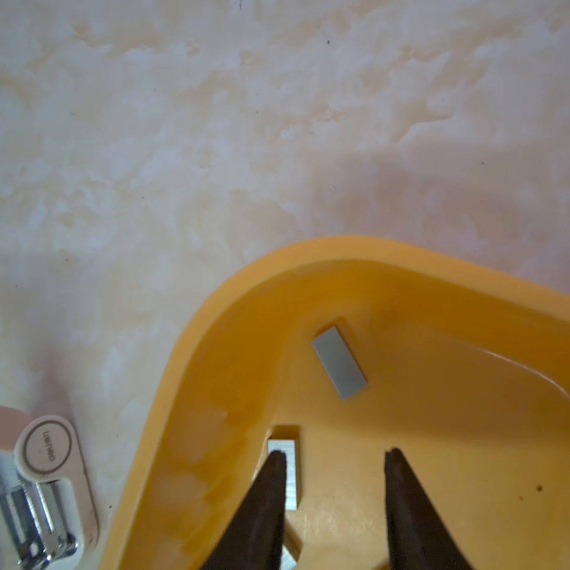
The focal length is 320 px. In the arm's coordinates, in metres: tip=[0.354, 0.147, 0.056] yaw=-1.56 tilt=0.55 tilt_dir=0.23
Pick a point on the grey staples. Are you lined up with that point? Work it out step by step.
Grey staples: at (338, 362)
Going straight down, the gripper lands at: (343, 417)
Gap right in the picture ≈ -0.002 m
Gap up in the picture ≈ 0.022 m
Picture right, in the arm's axes = (cos(yaw), sin(yaw)) = (cos(-1.56), sin(-1.56)) = (0.011, -1.000)
Picture up, in the arm's axes = (-sin(yaw), cos(yaw)) = (1.000, 0.011)
Move = gap right · picture right + gap up · picture up = -0.002 · (0.011, -1.000) + 0.022 · (1.000, 0.011) = (0.022, 0.002) m
Goal = tip + move = (0.354, 0.147) + (0.022, 0.002) = (0.376, 0.149) m
Distance to move = √(0.022² + 0.002²) = 0.022 m
Lined up (within 0.02 m)? 0.022 ≥ 0.02, so no
